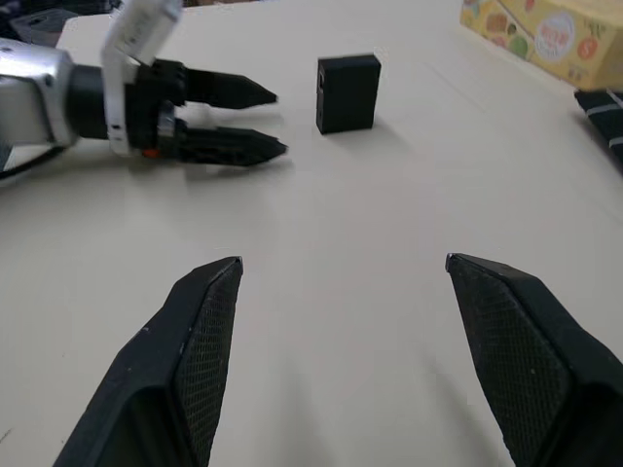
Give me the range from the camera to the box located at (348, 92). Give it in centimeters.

Close to 28.8 centimeters.

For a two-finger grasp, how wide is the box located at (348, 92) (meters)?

I'd say 0.047 meters.

